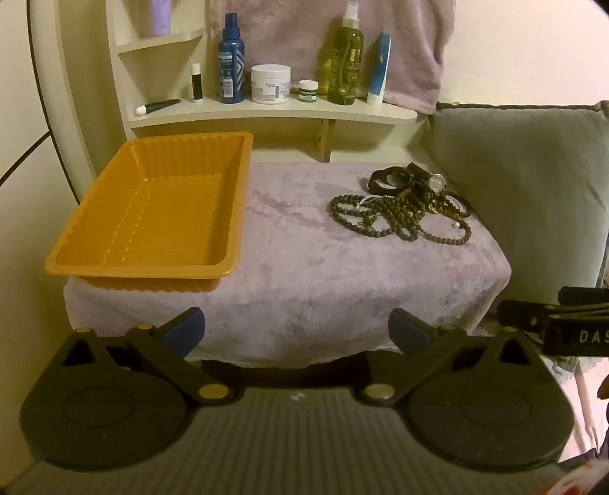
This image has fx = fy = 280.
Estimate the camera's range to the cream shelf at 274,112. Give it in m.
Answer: 0.398 metres.
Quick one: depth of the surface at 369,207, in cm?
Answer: 39.5 centimetres.
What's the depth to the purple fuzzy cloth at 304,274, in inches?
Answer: 12.1 inches.
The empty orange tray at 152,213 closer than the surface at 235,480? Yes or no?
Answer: No.
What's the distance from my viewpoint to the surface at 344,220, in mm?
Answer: 363 millimetres.
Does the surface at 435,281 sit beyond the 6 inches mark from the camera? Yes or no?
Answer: Yes.
